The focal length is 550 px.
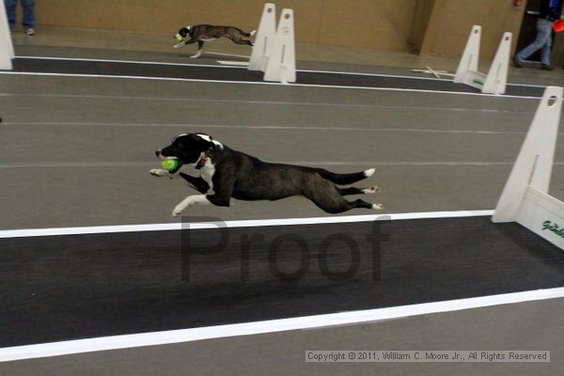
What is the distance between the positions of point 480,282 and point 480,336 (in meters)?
0.61

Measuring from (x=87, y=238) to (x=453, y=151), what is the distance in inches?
163

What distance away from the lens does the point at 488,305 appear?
9.83ft

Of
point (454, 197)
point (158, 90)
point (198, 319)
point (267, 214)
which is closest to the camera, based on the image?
point (198, 319)

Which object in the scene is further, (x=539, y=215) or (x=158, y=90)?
(x=158, y=90)

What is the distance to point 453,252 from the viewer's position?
3.59m

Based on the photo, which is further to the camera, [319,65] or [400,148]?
[319,65]

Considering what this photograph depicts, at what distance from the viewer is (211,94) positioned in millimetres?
7289

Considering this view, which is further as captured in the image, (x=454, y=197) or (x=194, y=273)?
(x=454, y=197)

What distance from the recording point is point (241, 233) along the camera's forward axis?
3.51 m

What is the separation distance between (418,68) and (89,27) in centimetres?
704

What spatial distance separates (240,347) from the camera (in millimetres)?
2424

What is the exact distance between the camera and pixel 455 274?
332 centimetres

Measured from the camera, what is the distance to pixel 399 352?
252cm

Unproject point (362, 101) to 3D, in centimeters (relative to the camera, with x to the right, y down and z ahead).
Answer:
(117, -126, 802)

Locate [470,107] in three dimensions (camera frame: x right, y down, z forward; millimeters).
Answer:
(2876, -1226, 8430)

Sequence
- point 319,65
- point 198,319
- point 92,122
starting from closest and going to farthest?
point 198,319, point 92,122, point 319,65

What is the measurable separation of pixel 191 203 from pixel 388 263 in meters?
1.24

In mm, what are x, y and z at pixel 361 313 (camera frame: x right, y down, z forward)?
(400, 632, 2783)

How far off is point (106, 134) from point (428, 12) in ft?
34.4

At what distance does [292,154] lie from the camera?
205 inches

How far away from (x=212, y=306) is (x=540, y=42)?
13.1 m

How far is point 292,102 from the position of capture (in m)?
7.30
